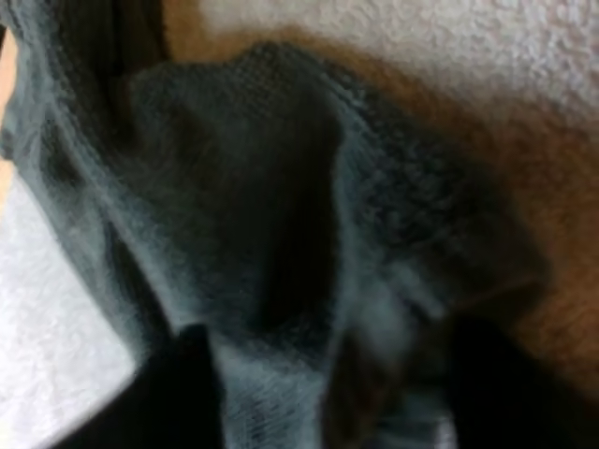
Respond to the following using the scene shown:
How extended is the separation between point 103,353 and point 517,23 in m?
0.186

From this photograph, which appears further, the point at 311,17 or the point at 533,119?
the point at 311,17

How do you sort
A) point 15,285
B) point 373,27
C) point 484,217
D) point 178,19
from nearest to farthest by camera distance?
point 484,217, point 373,27, point 178,19, point 15,285

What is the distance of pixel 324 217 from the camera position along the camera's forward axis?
0.123 m

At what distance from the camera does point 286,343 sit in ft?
0.415

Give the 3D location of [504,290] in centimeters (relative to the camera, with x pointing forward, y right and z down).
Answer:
(10.2, 3.6, 1.0)

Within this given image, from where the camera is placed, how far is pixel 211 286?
132 mm

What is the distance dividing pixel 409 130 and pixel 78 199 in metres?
0.126

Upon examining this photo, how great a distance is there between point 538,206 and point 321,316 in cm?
4.9

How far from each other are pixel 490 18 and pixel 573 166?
33mm

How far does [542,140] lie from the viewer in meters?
0.105

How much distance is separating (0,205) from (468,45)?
24.7cm

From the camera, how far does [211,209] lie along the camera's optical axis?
131 millimetres

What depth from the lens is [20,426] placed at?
27.9 cm

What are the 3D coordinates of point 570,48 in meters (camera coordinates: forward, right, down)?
(0.100, 0.046, -0.032)

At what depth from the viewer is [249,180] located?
12.7cm

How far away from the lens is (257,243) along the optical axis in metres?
0.129

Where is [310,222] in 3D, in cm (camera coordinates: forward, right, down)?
(12.5, 0.1, -0.2)

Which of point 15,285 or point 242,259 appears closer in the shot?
point 242,259

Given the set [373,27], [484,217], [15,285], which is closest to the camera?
[484,217]

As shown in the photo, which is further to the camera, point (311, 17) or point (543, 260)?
point (311, 17)

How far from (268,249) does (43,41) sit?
9.4 cm

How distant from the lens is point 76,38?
163mm
